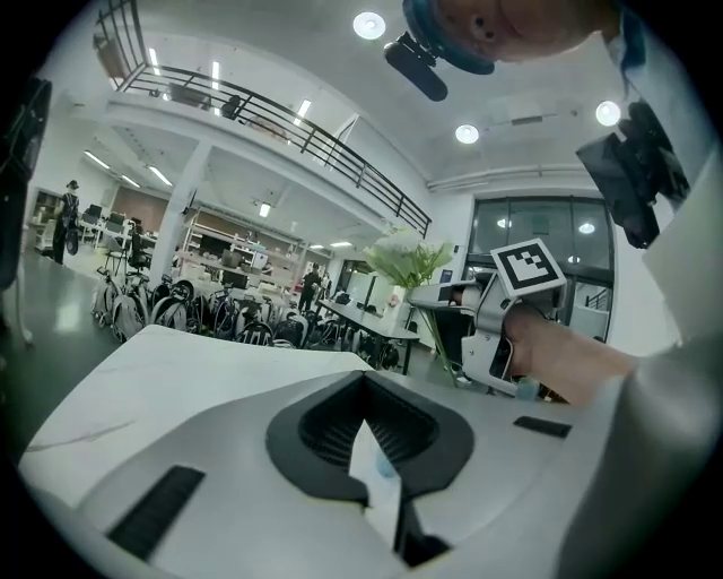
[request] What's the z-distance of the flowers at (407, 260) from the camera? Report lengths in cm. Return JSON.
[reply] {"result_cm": 26}
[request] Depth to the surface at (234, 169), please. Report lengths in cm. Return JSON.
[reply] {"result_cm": 219}
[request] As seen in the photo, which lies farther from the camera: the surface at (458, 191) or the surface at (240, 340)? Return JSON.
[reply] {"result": "surface at (458, 191)"}
